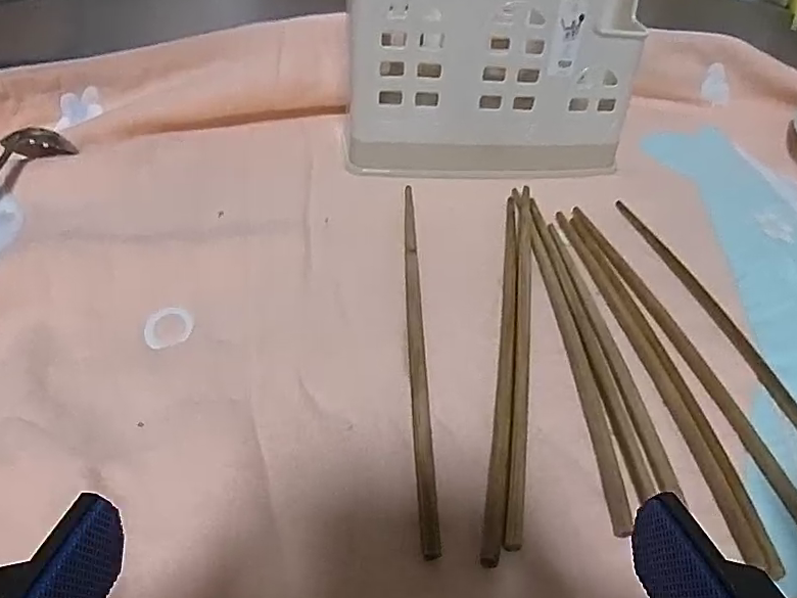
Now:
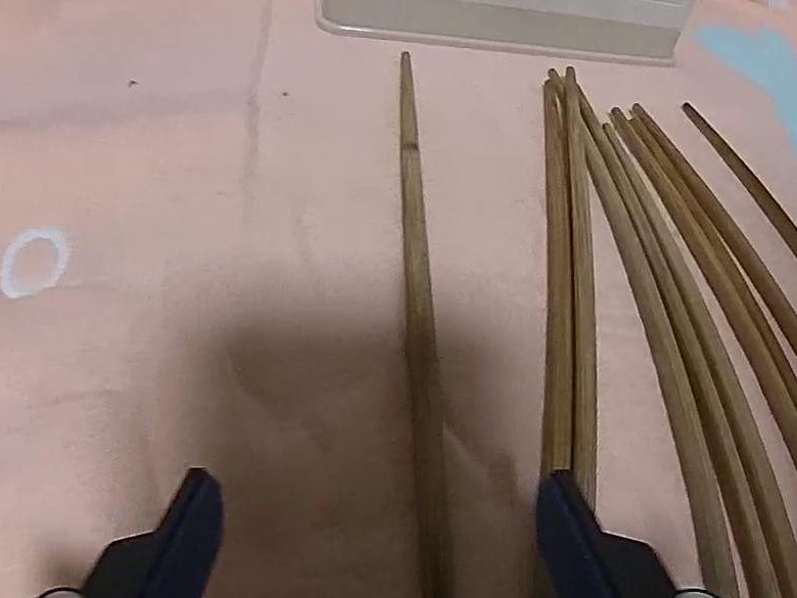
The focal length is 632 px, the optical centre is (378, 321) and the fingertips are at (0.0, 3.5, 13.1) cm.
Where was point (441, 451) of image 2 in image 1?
[429, 424]
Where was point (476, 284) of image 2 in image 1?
[453, 334]
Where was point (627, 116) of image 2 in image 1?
[568, 217]
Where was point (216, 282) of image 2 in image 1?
[290, 338]
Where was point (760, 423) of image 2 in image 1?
[653, 411]
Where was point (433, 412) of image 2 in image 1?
[424, 404]
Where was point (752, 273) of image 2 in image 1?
[657, 315]
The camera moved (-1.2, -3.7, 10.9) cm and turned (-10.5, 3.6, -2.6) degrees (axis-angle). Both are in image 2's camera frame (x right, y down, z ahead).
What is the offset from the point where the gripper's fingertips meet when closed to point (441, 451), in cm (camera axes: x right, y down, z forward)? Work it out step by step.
In image 1: (429, 424)
Lens distortion: small
With the camera's turn undone = (429, 424) rotated by (10.5, -3.6, 2.6) degrees = (387, 308)
Disparity in y = 308 - 451 = -143 px
Pixels from centre = 308 - 321 = -13 px
Depth = (focal length * move down - pixels from centre * move ahead) / disparity = (632 * (-3.7) - (-13) * 10.9) / (-143) = (-2338.4 - (-141.7)) / (-143) = -2196.7 / (-143) = 15.4 cm
Right of the camera = (x - centre x) * depth / focal length = (441 - 378) * 15.4 / 632 = 1.5 cm
Down from the camera = (y - centre y) * depth / focal length = (451 - 321) * 15.4 / 632 = 3.2 cm
From the fingertips = (right, down, depth) - fingertips = (1.5, 3.2, 15.4) - (0.0, 3.5, 13.1) = (1.5, -0.3, 2.3) cm
Between the fingers? no
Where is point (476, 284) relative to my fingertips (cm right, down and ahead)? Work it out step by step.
In image 1: (453, 334)
Lens distortion: small
With the camera's turn undone = (453, 334) rotated by (10.5, -3.6, 2.6) degrees = (416, 220)
Disparity in y = 220 - 284 = -64 px
Pixels from centre = 220 - 321 = -101 px
Depth = (focal length * move down - pixels from centre * move ahead) / disparity = (632 * (-3.7) - (-101) * 10.9) / (-64) = (-2338.4 - (-1100.9)) / (-64) = -1237.5 / (-64) = 19.3 cm
Right of the camera = (x - centre x) * depth / focal length = (476 - 378) * 19.3 / 632 = 3.0 cm
Down from the camera = (y - centre y) * depth / focal length = (284 - 321) * 19.3 / 632 = -1.1 cm
From the fingertips = (right, down, depth) - fingertips = (3.0, -1.1, 19.3) - (0.0, 3.5, 13.1) = (3.0, -4.6, 6.2) cm
Between the fingers? no
